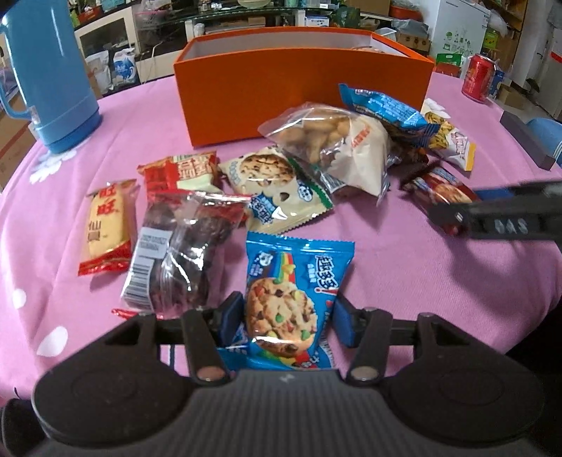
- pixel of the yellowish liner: not in view
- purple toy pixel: not in the image
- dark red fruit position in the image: no dark red fruit in view
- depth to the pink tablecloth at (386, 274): 181 mm
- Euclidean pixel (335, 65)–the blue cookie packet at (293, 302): 227 mm
